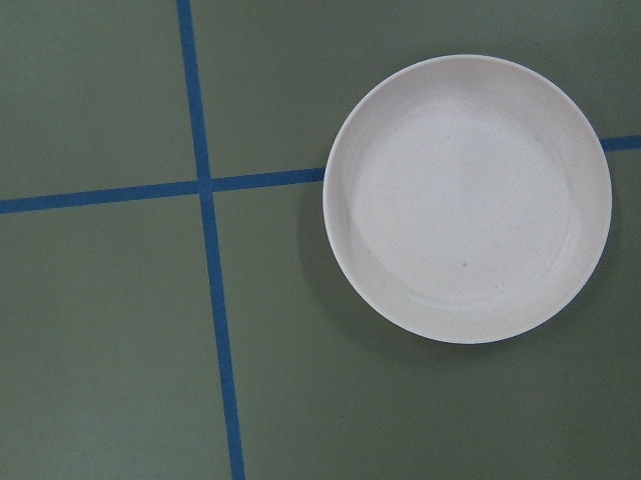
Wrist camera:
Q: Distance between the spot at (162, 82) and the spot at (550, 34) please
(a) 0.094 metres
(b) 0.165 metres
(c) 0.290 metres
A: c
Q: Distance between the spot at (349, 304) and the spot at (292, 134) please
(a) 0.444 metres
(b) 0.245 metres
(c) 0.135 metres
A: c
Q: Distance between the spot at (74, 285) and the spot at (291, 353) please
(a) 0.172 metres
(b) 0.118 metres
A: a
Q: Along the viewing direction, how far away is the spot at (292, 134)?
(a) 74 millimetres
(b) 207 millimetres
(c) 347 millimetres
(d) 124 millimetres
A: c
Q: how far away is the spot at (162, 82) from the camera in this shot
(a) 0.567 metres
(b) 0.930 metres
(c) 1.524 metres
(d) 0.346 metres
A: d
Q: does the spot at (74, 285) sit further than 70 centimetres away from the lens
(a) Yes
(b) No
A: b
